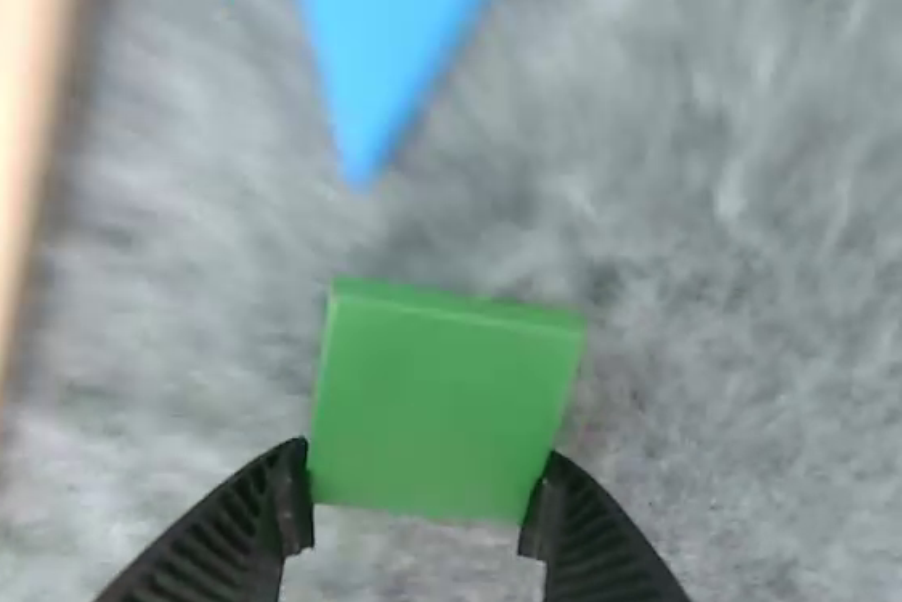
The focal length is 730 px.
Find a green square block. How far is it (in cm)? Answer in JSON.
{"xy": [443, 390], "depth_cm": 11.3}
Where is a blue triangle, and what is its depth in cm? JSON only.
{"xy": [385, 26], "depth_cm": 10.7}
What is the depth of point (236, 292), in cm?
12.8
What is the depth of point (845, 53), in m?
0.112
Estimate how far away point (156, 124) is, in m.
0.118
